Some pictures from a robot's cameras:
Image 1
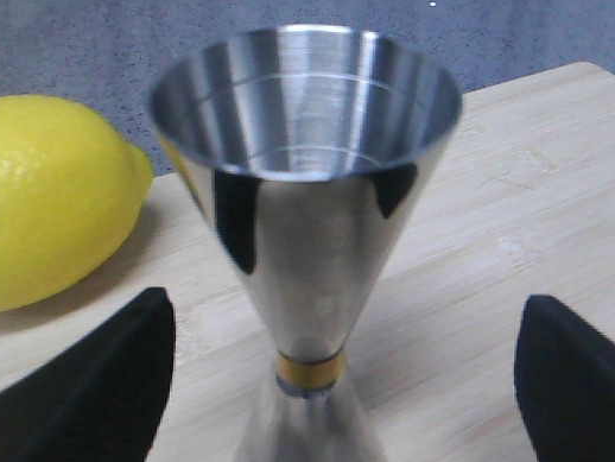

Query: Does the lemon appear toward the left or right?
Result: Left
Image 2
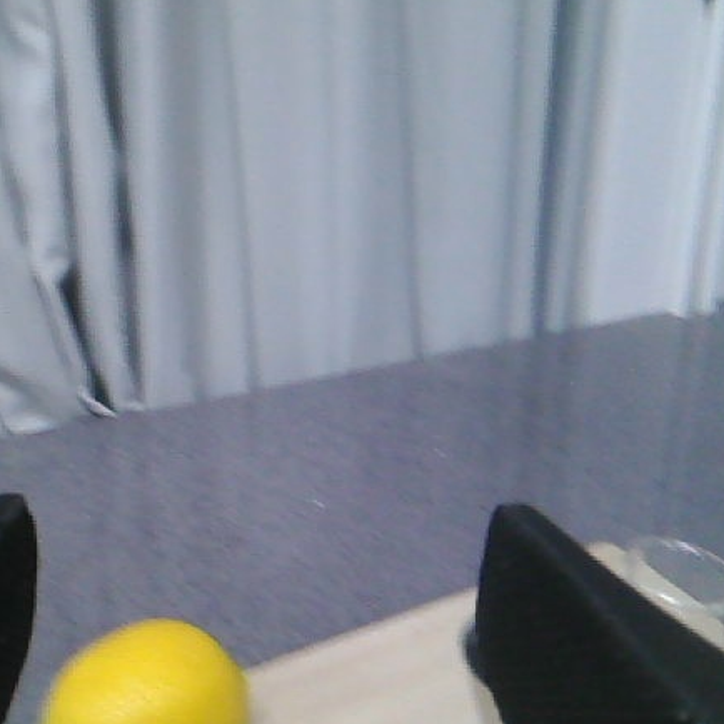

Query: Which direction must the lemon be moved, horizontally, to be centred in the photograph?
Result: Right
